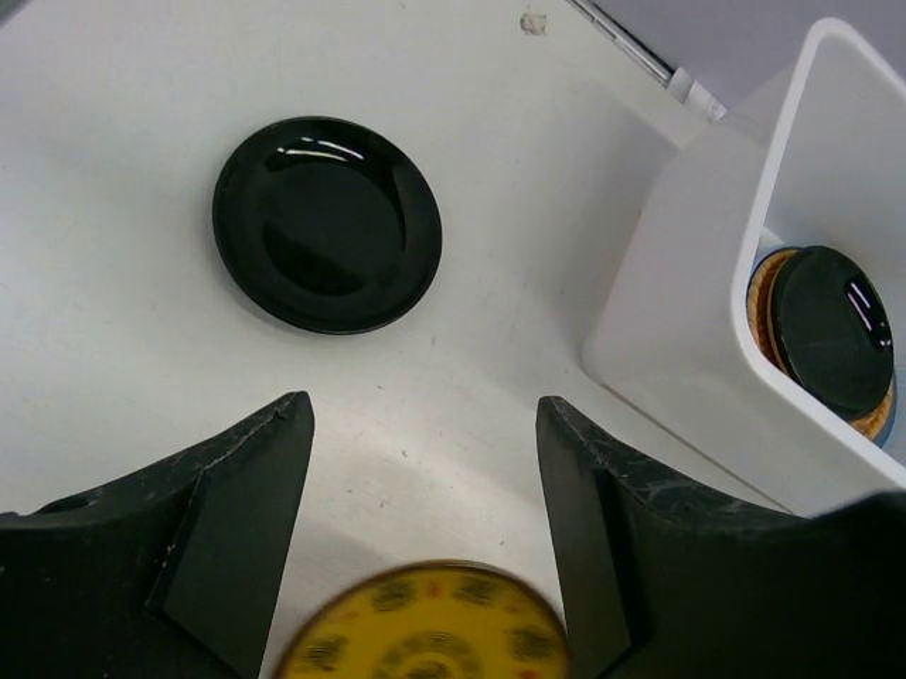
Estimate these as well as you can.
**Before grasping the black plate located at (329, 218), should you move the gripper right? (Y/N)**
N.

**Distance from the jaw tips to the black plate located at (329, 218) along the approach axis (m)? Leave out the unit.**
0.219

